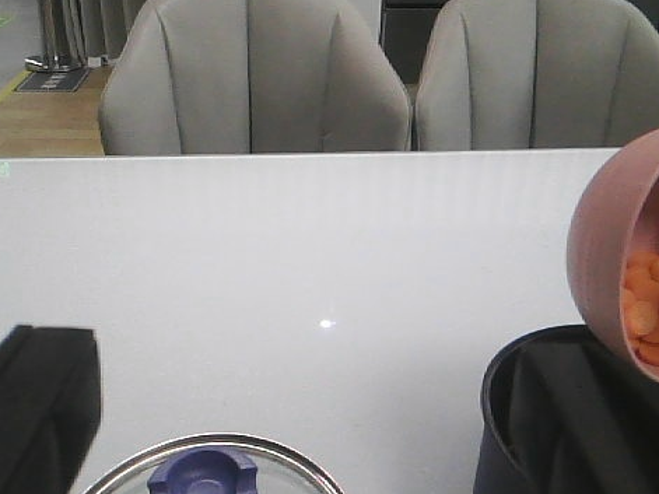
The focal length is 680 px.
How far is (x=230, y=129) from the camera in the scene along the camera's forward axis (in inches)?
44.89

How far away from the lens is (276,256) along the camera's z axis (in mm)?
672

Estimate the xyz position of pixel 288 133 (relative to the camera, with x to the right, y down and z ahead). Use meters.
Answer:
(-0.069, -0.192, 1.151)

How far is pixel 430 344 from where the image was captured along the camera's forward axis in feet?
1.827

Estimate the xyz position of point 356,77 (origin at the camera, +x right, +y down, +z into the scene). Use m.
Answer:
(0.043, -0.271, 1.091)

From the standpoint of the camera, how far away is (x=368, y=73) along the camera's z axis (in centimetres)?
108.7

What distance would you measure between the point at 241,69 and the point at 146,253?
0.550 meters

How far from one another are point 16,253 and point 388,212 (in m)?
0.385

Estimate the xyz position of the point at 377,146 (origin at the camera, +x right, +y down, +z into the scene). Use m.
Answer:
(0.077, -0.162, 1.101)

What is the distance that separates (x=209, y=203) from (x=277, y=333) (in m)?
0.253

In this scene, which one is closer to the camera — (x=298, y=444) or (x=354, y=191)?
(x=298, y=444)

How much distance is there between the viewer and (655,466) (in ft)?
0.261

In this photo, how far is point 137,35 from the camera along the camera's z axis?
1048mm

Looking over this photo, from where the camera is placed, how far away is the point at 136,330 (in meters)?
0.560

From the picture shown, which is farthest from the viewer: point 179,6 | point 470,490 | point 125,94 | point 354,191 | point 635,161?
point 179,6

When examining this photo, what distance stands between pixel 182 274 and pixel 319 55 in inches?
23.46

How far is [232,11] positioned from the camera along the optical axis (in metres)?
1.109

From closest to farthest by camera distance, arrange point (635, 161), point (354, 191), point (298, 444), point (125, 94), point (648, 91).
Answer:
point (635, 161) → point (298, 444) → point (354, 191) → point (125, 94) → point (648, 91)

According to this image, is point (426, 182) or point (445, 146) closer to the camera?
point (426, 182)

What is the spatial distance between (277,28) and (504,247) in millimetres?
607

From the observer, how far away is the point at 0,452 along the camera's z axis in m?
0.073

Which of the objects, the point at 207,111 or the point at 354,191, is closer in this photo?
the point at 354,191
